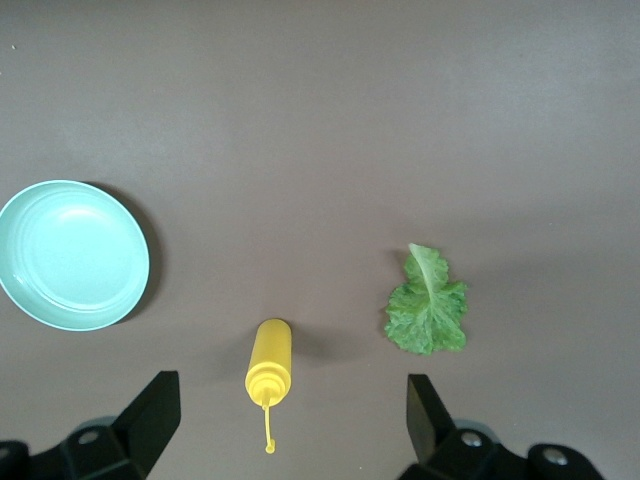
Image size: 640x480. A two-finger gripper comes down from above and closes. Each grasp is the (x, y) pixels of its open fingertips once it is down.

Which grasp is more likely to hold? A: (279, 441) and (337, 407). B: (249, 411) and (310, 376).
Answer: B

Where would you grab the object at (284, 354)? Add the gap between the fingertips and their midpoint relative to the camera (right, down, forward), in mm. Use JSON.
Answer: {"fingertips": [[229, 373], [292, 401]], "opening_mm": 75, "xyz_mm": [-66, 158, 418]}

